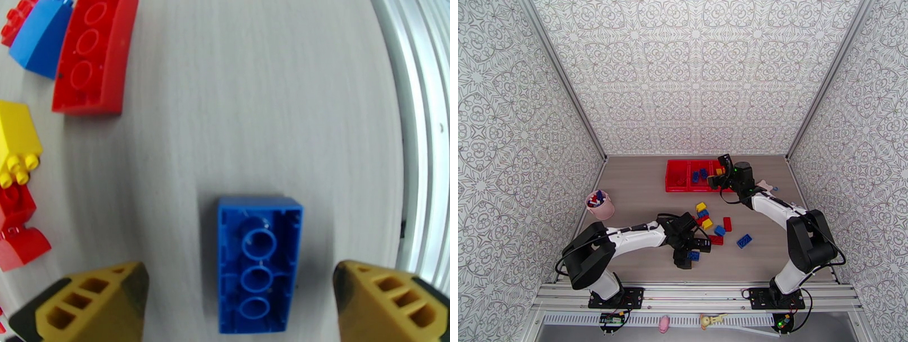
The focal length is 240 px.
[request] What is the upside-down blue lego @ (260, 250)'s position relative to the fingertips, in the tool frame?
[reply] Right 7 mm, up 16 mm, forward 3 mm.
